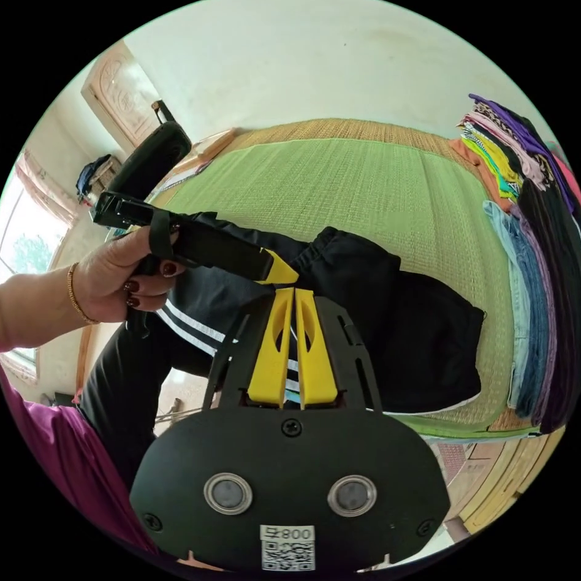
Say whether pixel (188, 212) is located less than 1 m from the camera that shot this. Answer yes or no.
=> yes
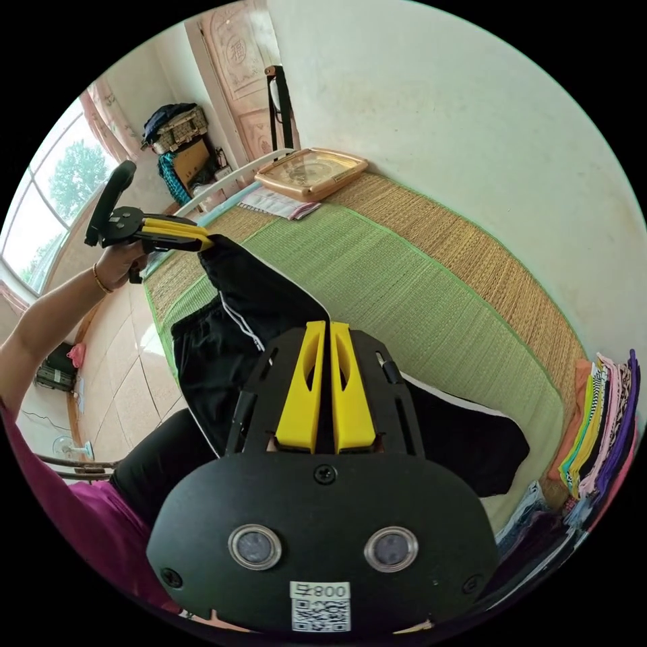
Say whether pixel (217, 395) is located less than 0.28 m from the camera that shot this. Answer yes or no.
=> no
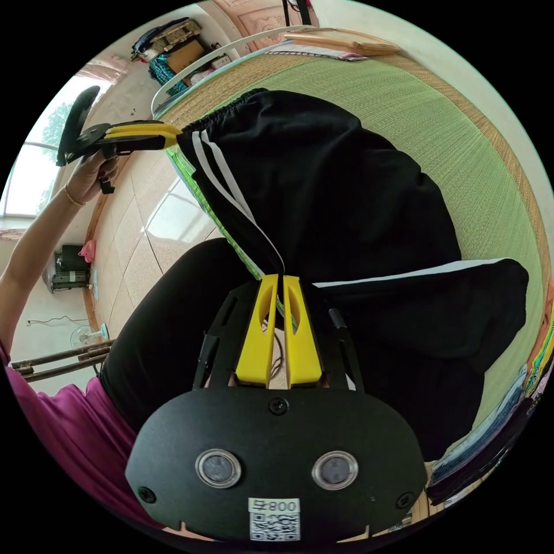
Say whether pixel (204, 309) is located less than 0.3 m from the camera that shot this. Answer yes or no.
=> yes
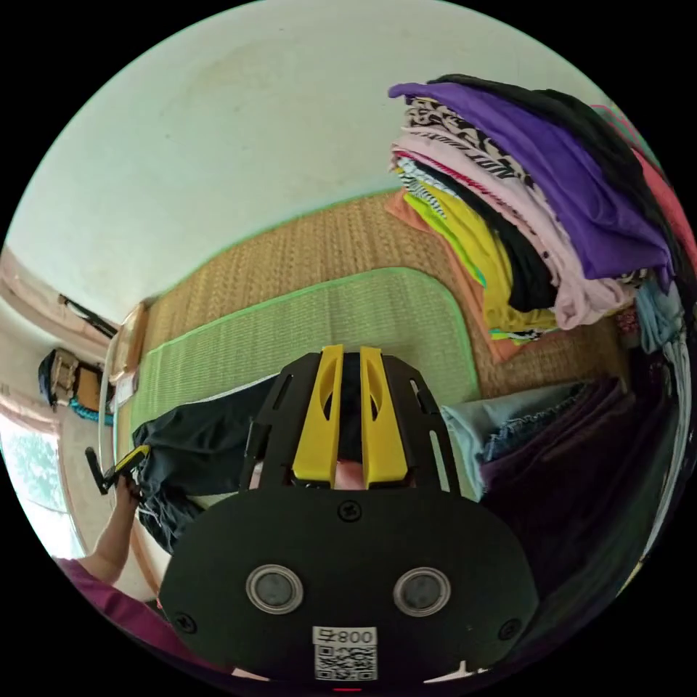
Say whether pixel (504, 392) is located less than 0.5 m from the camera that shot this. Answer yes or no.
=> yes
